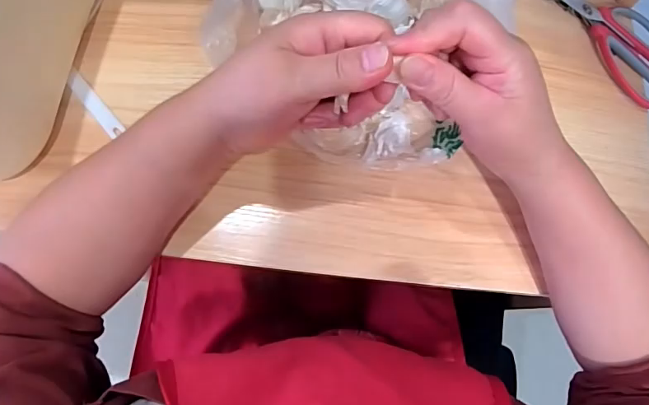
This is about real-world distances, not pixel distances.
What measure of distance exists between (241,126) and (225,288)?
1.105 feet

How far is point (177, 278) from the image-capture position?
567 mm

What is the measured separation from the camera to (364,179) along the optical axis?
1.162 feet

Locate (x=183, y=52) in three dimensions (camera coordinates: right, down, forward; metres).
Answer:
(-0.108, -0.117, 0.368)

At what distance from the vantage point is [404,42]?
23.9 centimetres

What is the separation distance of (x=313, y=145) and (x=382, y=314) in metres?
0.33

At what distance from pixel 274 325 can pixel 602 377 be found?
16.02 inches

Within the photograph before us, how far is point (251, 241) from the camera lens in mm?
338

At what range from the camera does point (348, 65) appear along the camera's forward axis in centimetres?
24.2

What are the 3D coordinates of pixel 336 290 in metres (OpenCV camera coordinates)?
(0.016, 0.114, 0.652)

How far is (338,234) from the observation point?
0.34 meters

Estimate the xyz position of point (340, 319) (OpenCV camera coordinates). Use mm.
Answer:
(21, 154, 656)

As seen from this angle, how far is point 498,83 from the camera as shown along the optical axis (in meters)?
0.24

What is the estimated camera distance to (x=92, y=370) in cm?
28.5

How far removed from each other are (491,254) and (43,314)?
0.30m

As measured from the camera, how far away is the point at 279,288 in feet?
2.06
